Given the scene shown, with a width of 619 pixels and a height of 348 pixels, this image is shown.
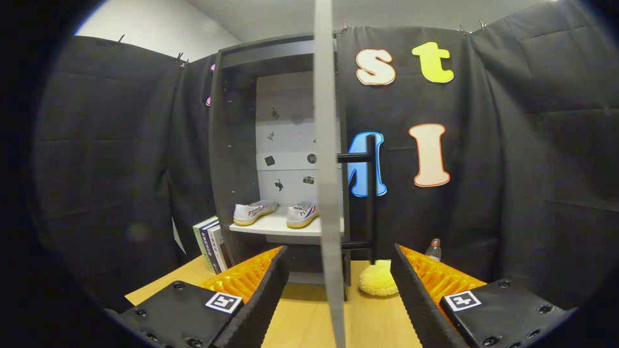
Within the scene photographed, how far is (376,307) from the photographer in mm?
524

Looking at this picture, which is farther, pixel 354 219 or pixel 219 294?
pixel 354 219

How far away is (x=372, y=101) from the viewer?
32.63 inches

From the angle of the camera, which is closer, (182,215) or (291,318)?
(291,318)

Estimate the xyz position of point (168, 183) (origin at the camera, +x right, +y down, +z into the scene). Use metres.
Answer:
(-0.866, 0.075, 1.082)

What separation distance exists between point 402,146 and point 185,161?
1.121 metres

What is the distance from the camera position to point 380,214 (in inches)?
33.77

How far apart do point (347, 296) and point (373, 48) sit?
3.928 feet

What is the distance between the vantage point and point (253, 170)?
81.9 centimetres

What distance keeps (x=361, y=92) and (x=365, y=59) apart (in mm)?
199

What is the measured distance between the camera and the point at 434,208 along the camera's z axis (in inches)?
30.95

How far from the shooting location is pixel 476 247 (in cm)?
69.2

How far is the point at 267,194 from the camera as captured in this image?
859 mm

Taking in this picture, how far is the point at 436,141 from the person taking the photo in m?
0.764

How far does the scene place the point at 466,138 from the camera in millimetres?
709

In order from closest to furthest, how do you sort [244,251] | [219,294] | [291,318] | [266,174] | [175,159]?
[219,294] < [291,318] < [244,251] < [266,174] < [175,159]

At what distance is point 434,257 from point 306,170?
601 mm

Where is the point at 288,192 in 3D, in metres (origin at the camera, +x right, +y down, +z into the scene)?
(-0.084, 0.086, 0.842)

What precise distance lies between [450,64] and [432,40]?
0.594ft

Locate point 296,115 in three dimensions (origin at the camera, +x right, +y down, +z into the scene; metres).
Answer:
(-0.056, -0.261, 0.807)

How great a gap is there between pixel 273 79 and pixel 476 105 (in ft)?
2.931

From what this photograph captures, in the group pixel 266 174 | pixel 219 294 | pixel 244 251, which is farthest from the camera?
pixel 266 174

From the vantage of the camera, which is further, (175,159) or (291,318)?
(175,159)
